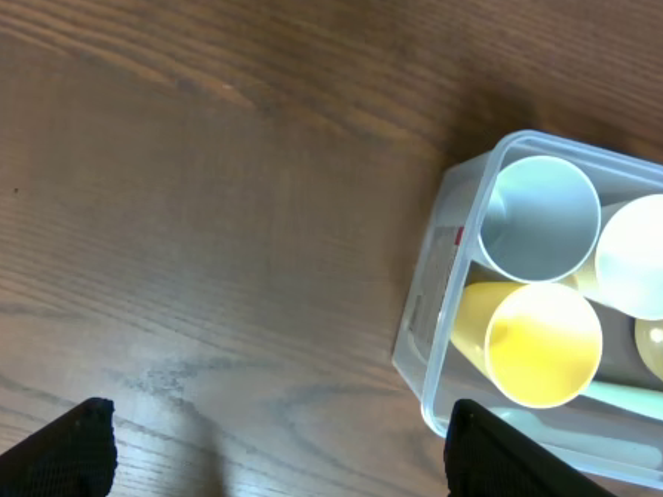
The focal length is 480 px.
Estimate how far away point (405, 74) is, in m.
0.359
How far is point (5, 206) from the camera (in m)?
0.346
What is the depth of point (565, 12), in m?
0.364
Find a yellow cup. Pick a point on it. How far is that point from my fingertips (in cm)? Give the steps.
Where the fingertips would meet: pixel (268, 424), depth ≈ 9.5 cm
Yellow cup: pixel (528, 334), depth ≈ 32.2 cm
Forward = object depth - fingertip depth = 32.2 - 9.5 = 22.7 cm
Right of the fingertips ≈ 17.2 cm
Down from the fingertips ≈ 2.0 cm
Total distance = sqrt(forward^2 + right^2 + down^2) = sqrt(22.7^2 + 17.2^2 + 2.0^2) = 28.6 cm
